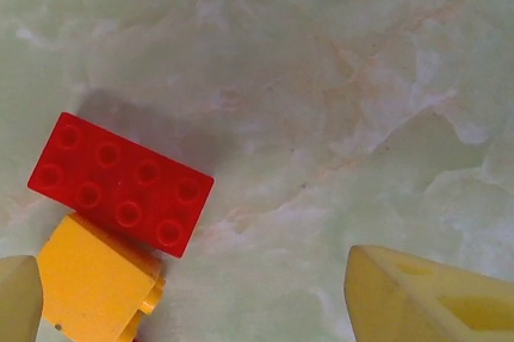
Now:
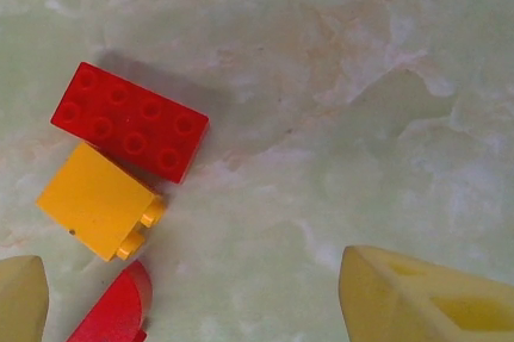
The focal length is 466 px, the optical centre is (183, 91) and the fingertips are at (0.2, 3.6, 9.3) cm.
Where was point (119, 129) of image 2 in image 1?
[110, 197]
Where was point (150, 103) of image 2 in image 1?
[146, 165]
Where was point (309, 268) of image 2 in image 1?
out of view
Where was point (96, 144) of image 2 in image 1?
[83, 216]
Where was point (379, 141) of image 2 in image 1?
[404, 196]
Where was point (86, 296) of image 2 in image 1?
out of view
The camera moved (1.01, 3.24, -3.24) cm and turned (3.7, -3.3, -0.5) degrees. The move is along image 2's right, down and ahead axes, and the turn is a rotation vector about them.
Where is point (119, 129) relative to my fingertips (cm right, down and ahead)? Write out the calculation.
Same point in image 1: (110, 197)
Lens distortion: small
Corrected for the turn = (110, 197) rotated by (-3.7, 3.3, 0.5) degrees = (135, 228)
Parallax in y = 228 - 129 = 99 px
Pixels from centre = 228 - 91 = 137 px
Depth = (focal length * move down - pixels from centre * move ahead) / parallax = (466 * 3.24 - 137 * (-3.24)) / 99 = (1509.84 - (-443.88)) / 99 = 1953.72 / 99 = 19.7 cm
Right of the camera = (x - centre x) * depth / focal length = (119 - 183) * 19.7 / 466 = -2.7 cm
Down from the camera = (y - centre y) * depth / focal length = (129 - 91) * 19.7 / 466 = 1.6 cm
Offset = (right, down, depth) - fingertips = (-2.7, 1.6, 19.7) - (0.2, 3.6, 9.3) = (-2.9, -2.0, 10.4) cm
Would the fingertips close on that exact spot? no
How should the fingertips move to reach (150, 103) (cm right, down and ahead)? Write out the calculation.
Same point in image 1: (146, 165)
Lens distortion: small
Corrected for the turn = (146, 165) rotated by (-3.7, 3.3, 0.5) degrees = (172, 196)
Parallax in y = 196 - 103 = 93 px
Pixels from centre = 196 - 91 = 105 px
Depth = (focal length * move down - pixels from centre * move ahead) / parallax = (466 * 3.24 - 105 * (-3.24)) / 93 = (1509.84 - (-340.2)) / 93 = 1850.04 / 93 = 19.9 cm
Right of the camera = (x - centre x) * depth / focal length = (150 - 183) * 19.9 / 466 = -1.4 cm
Down from the camera = (y - centre y) * depth / focal length = (103 - 91) * 19.9 / 466 = 0.5 cm
Offset = (right, down, depth) - fingertips = (-1.4, 0.5, 19.9) - (0.2, 3.6, 9.3) = (-1.6, -3.1, 10.6) cm
Would the fingertips close on that exact spot? no
